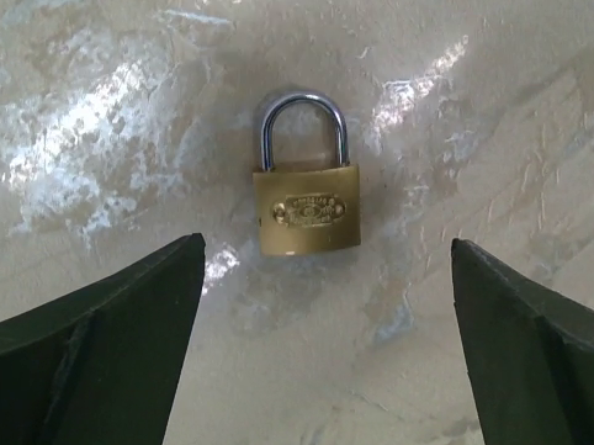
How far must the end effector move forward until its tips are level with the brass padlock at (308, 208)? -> 2.0 cm
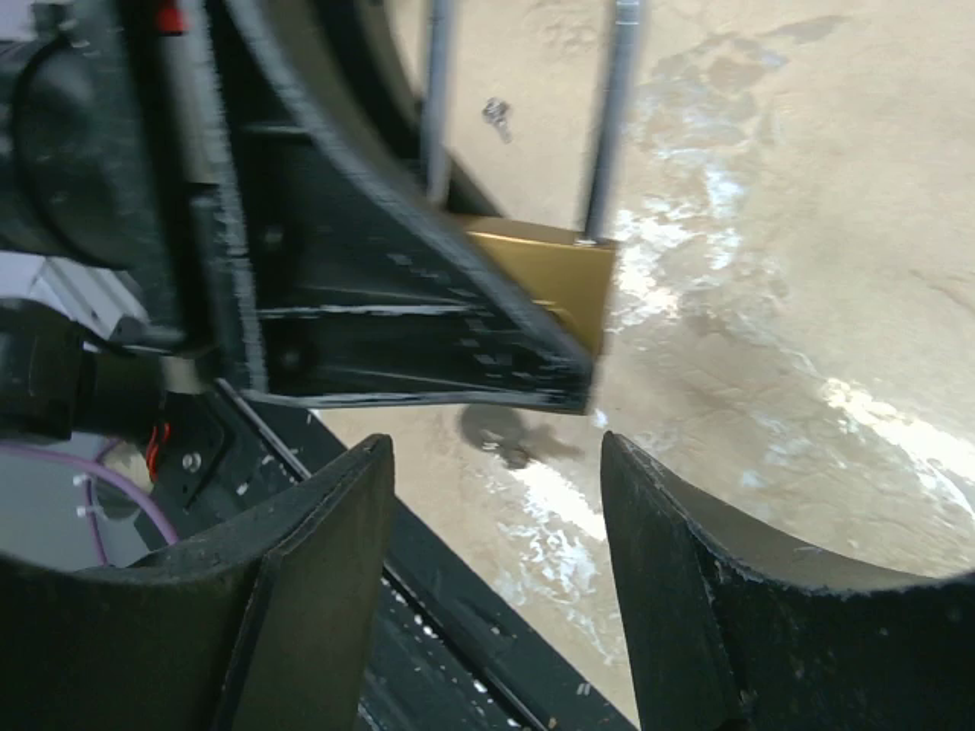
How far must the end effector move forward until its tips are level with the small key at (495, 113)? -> 29.3 cm
